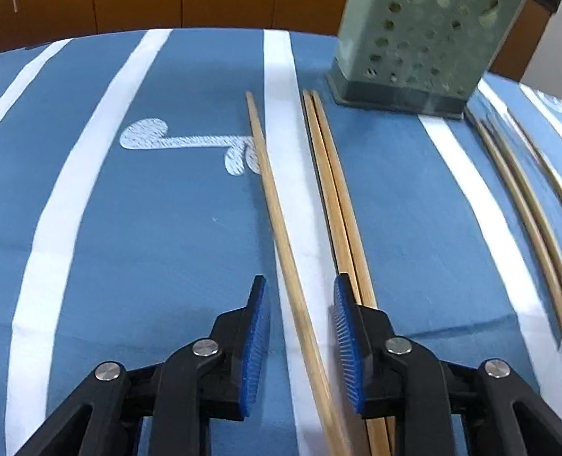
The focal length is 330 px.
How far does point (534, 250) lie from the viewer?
174mm

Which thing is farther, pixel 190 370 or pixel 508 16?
pixel 508 16

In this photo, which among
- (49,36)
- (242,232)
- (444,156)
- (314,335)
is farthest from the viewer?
(49,36)

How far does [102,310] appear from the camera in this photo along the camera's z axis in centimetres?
12.6

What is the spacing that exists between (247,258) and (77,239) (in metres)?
0.089

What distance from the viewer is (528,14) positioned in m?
1.070

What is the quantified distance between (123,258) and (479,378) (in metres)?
0.148

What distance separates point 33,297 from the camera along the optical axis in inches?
4.77

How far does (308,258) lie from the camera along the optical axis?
0.156 metres

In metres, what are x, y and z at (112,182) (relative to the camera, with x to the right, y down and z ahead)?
(-0.097, -0.024, 0.168)

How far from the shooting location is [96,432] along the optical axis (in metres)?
0.052

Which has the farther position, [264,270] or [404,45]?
[404,45]

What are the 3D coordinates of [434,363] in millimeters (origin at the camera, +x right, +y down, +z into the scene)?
(38, 35, 72)

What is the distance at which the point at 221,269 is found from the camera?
14.6cm

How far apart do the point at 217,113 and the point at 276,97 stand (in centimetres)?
4.9

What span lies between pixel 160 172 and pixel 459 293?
0.177m

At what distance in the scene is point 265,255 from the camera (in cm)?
15.4

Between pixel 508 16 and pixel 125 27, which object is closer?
pixel 508 16

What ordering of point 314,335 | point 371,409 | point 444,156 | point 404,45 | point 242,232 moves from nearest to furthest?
point 371,409, point 314,335, point 242,232, point 404,45, point 444,156

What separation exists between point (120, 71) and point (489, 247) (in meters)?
0.314

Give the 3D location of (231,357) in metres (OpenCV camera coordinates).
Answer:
(-0.014, 0.035, 0.083)

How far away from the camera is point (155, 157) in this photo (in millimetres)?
183

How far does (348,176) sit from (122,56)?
242 mm
